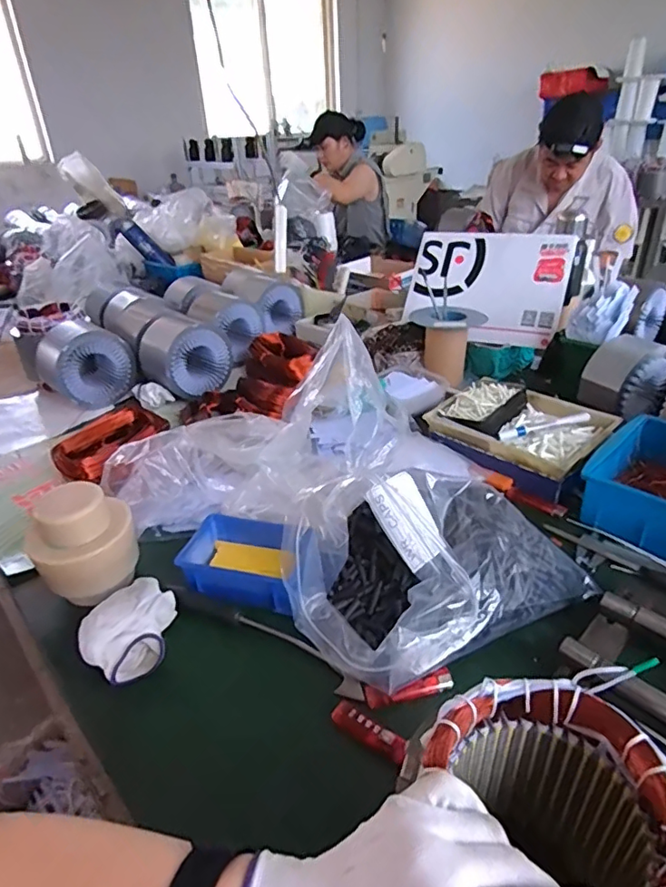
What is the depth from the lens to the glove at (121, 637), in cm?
57.3
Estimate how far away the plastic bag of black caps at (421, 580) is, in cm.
58.2
